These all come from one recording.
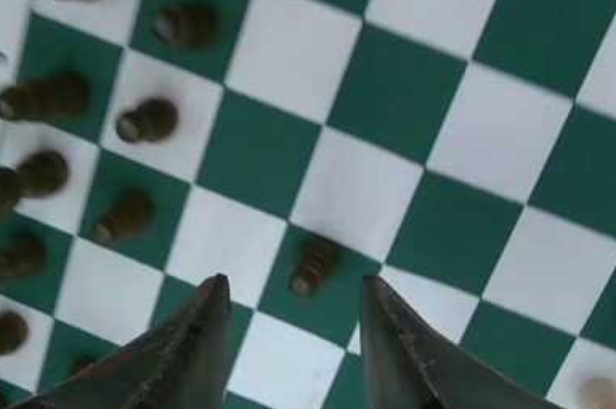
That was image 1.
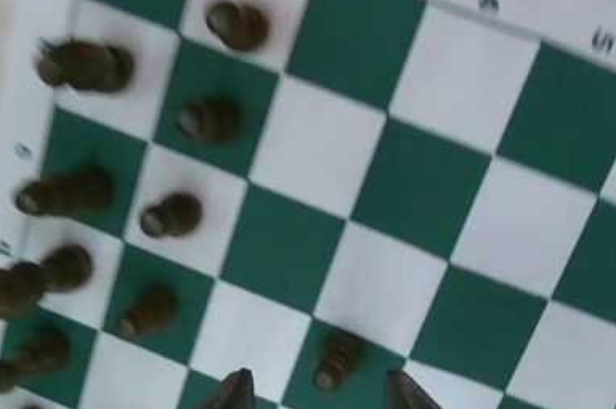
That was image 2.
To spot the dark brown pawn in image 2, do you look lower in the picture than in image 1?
yes
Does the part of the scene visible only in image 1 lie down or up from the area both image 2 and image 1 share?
down
